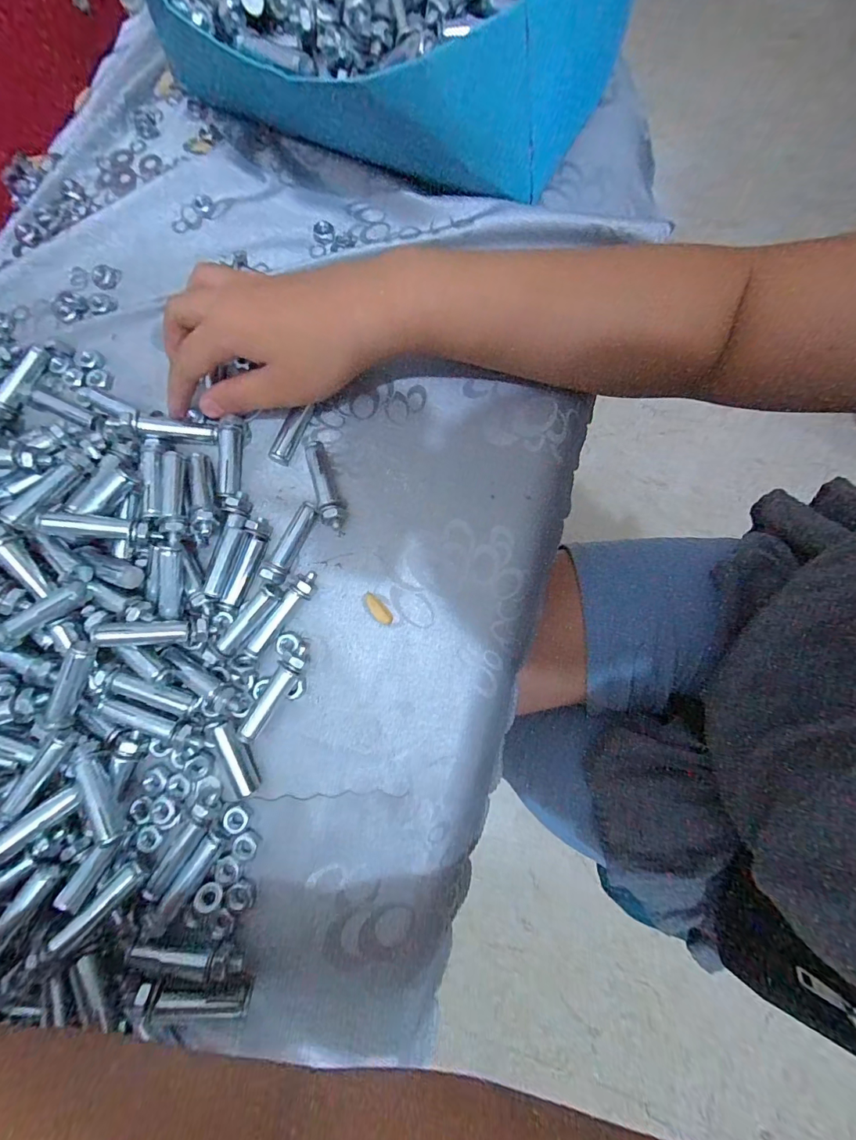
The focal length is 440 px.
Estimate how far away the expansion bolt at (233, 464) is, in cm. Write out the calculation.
Edge pixels: (231, 417), (233, 510)
Actual size ≈ 5.6 cm
Size in the image = √((233 − 231)² + (510 − 417)²) = 93 px
Distance from the camera = focal length × actual size ÷ size in the image = 440 × 5.6 ÷ 93 = 26.5 cm
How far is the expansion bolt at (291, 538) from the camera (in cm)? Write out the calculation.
Edge pixels: (313, 504), (267, 583)
Actual size ≈ 5.2 cm
Size in the image = √((313 − 267)² + (583 − 504)²) = 91 px
Distance from the camera = focal length × actual size ÷ size in the image = 440 × 5.2 ÷ 91 = 25.1 cm
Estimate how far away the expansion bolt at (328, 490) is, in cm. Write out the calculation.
Edge pixels: (308, 441), (339, 530)
Actual size ≈ 5.5 cm
Size in the image = √((339 − 308)² + (530 − 441)²) = 94 px
Distance from the camera = focal length × actual size ÷ size in the image = 440 × 5.5 ÷ 94 = 25.7 cm
